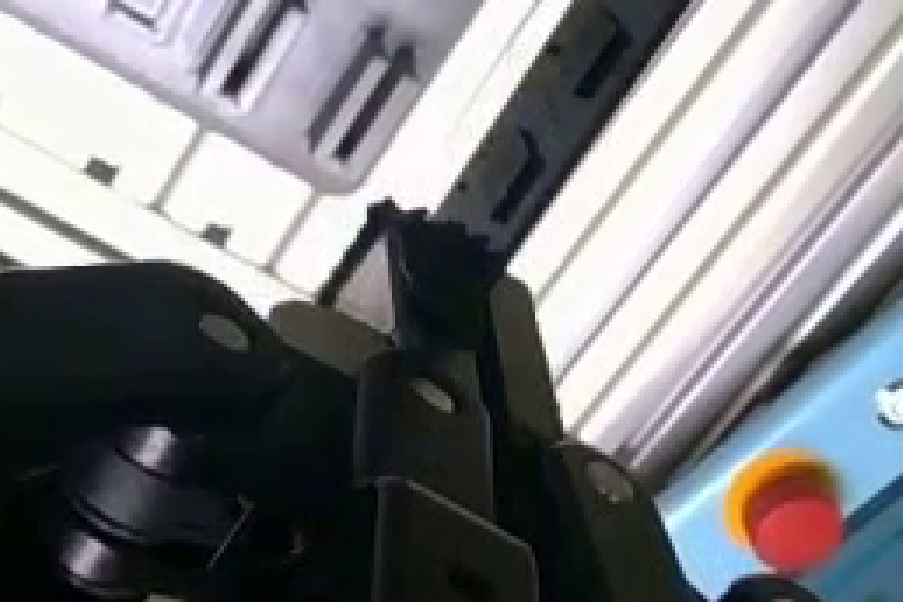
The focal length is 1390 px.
(1) is the red button thinner than 1.2 centimetres across
Solution: no
(2) Depth to the red button, please. I need it in centimetres. Round it.
Solution: roughly 42 centimetres
